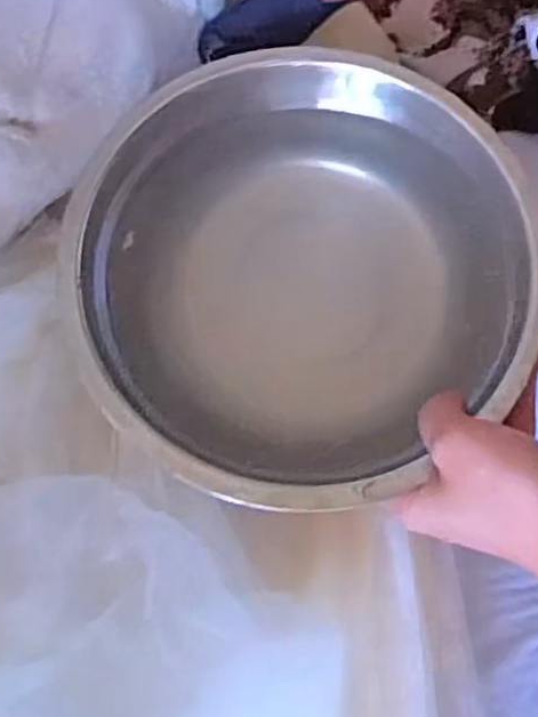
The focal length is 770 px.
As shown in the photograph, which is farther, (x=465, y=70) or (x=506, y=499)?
(x=465, y=70)

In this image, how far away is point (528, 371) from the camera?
1.129 ft

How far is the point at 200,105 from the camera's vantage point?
401 millimetres

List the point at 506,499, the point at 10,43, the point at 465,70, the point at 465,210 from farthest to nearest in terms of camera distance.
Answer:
1. the point at 465,70
2. the point at 465,210
3. the point at 10,43
4. the point at 506,499

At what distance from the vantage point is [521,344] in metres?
0.345

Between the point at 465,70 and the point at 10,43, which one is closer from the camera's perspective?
the point at 10,43

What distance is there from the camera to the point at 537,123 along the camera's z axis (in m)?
0.440

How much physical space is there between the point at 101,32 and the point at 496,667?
37.2cm

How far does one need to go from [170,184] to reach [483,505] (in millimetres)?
224

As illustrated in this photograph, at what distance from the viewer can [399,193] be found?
415 millimetres

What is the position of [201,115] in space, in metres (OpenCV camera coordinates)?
(-0.035, -0.131, 0.403)

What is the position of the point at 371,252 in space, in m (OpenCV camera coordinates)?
(0.057, -0.060, 0.416)

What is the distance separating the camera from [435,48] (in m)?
0.520

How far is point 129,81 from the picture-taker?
42.2 cm

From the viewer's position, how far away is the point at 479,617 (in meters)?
0.399

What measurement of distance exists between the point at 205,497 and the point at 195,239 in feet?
0.466

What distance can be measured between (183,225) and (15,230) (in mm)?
98

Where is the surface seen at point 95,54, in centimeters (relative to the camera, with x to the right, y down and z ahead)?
(-9.0, -16.0, 39.5)

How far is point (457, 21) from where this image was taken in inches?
19.87

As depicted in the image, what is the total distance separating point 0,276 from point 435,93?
0.257 meters

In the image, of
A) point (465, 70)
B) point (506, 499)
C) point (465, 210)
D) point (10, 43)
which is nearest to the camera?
point (506, 499)

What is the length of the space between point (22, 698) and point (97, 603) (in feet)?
0.130
